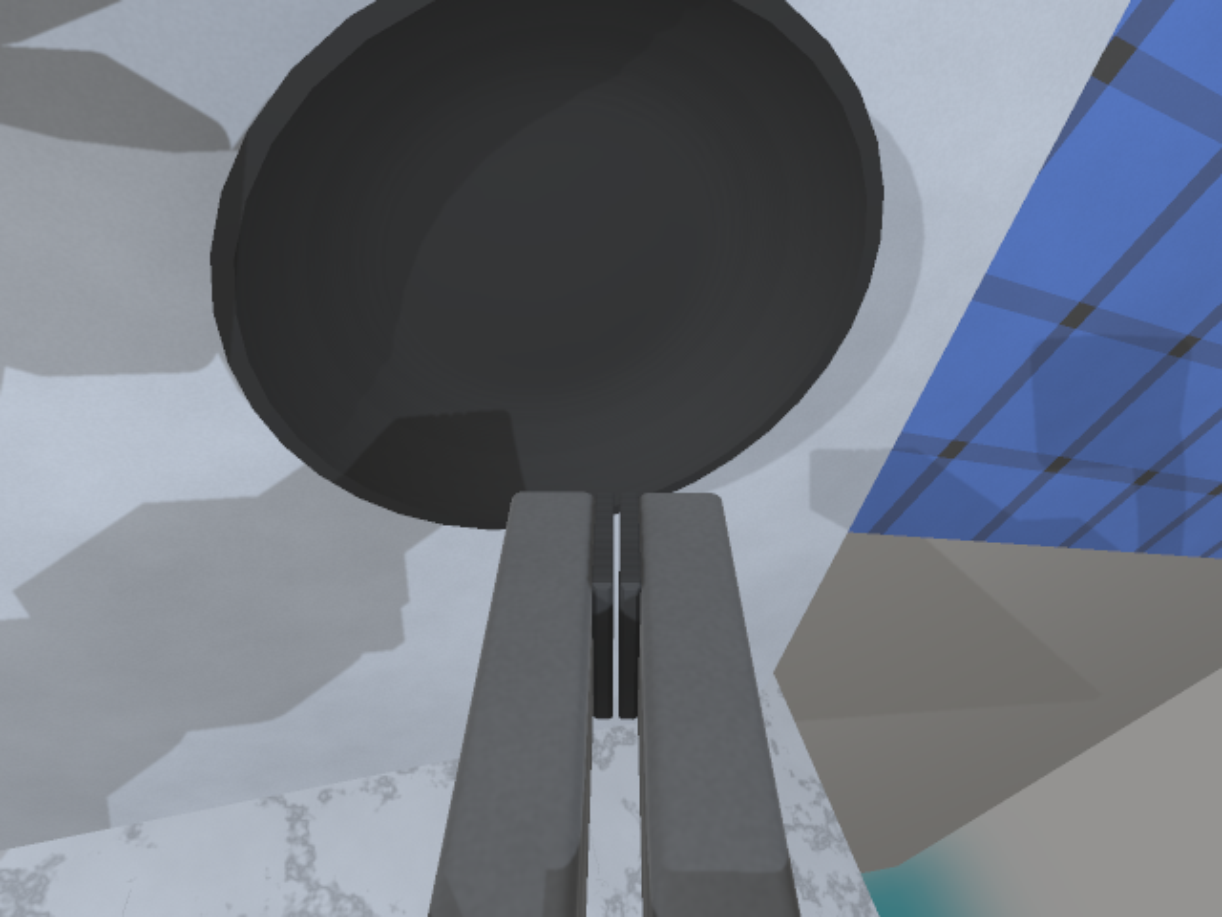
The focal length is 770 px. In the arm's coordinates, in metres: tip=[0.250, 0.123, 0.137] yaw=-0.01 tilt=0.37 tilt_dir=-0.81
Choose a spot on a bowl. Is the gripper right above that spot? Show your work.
Bowl: pixel (545, 245)
Spot straight below the gripper: (526, 276)
Offset right in the picture ≈ 0.004 m
Offset up in the picture ≈ 0.006 m
Picture right, in the arm's axes = (cos(yaw), sin(yaw)) = (cos(-0.01), sin(-0.01)) = (1.000, -0.010)
Picture up, in the arm's axes = (-sin(yaw), cos(yaw)) = (0.010, 1.000)
Move = offset right × picture right + offset up × picture up = 0.004 × (1.000, -0.010) + 0.006 × (0.010, 1.000) = (0.004, 0.006) m
Target = tip + move = (0.250, 0.123) + (0.004, 0.006) = (0.254, 0.129) m
Length of the move = √(0.004² + 0.006²) = 0.007 m
Lined up (within 0.02 m)? 0.007 < 0.02, so yes
